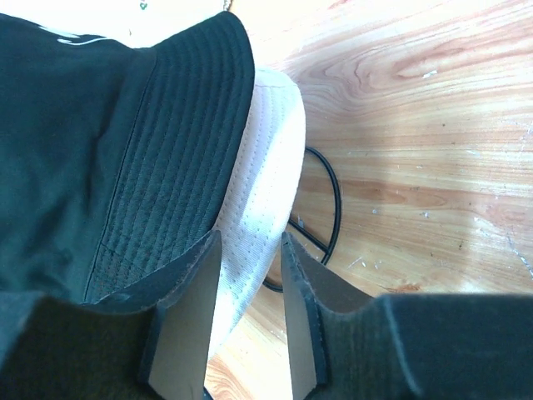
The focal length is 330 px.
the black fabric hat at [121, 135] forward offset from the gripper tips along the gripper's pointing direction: 5.5 centimetres.
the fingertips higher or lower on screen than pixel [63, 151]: Lower.
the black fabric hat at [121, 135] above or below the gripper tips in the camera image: Above.
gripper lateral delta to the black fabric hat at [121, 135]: 7.0 centimetres left.
